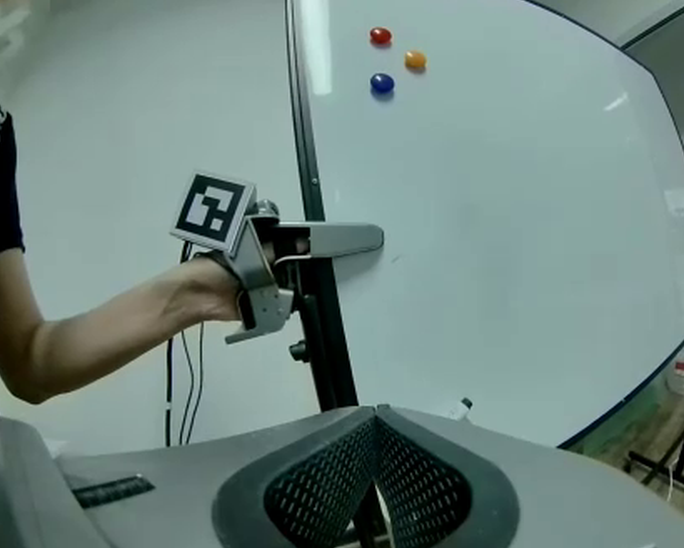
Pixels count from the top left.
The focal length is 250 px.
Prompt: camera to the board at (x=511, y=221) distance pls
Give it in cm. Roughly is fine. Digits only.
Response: 27

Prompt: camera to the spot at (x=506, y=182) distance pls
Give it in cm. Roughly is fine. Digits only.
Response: 27

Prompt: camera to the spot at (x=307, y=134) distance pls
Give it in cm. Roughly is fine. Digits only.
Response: 26

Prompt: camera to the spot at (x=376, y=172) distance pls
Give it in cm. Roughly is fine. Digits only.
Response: 27

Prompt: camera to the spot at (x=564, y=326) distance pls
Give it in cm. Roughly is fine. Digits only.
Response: 28

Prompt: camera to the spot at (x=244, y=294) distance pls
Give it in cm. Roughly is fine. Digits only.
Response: 23

